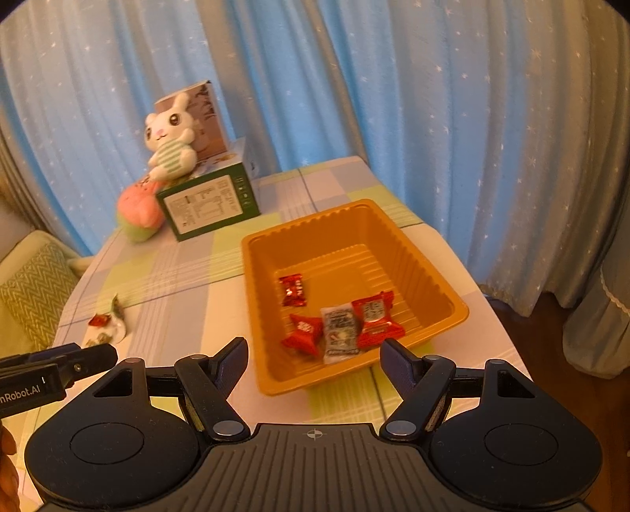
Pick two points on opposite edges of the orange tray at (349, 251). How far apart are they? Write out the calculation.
Physical size ≈ 21.4 cm
Opposite edges: (250, 320), (428, 260)
Apparent size = sqrt((428 - 250)^2 + (320 - 260)^2) = 188 px
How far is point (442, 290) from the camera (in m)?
0.29
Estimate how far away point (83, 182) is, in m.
0.98
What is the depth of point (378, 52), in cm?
62.0
